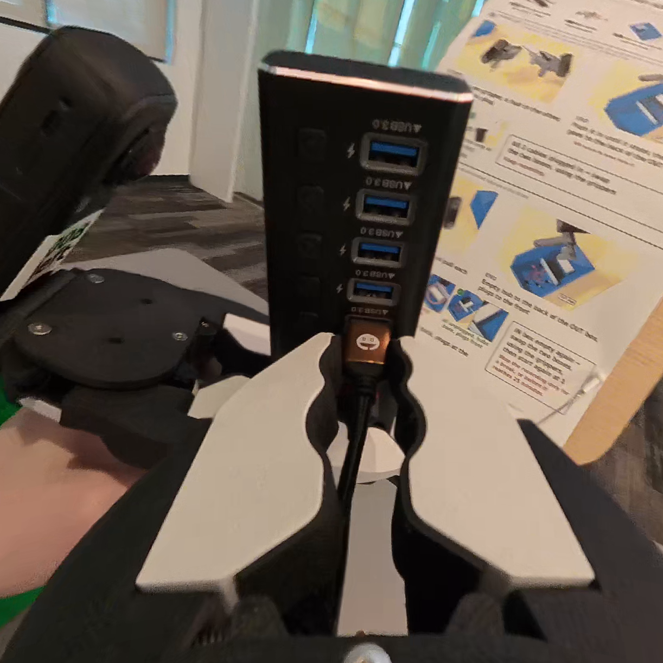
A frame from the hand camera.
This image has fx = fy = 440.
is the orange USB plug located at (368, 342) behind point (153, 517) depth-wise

yes

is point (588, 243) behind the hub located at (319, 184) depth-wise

yes

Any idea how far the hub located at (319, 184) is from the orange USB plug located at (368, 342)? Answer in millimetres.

around 47 millimetres

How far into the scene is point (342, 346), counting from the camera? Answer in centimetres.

around 13.7 centimetres

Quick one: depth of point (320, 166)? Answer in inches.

around 4.5 inches

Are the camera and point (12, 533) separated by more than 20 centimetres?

no

